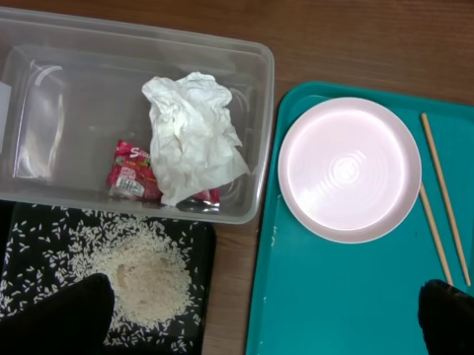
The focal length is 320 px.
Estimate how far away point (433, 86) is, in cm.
44.6
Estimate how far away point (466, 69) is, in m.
0.45
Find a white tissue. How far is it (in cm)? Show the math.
Position in the image: (197, 163)
Opposite edges: (180, 79), (204, 189)
Size in the image = √((204 - 180)² + (189 - 79)²) = 113 px
Real size ≈ 13.7 cm
Depth = focal length × real size / size in the image = 320 × 13.7 / 113 = 38.8 cm
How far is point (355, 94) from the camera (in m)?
0.43
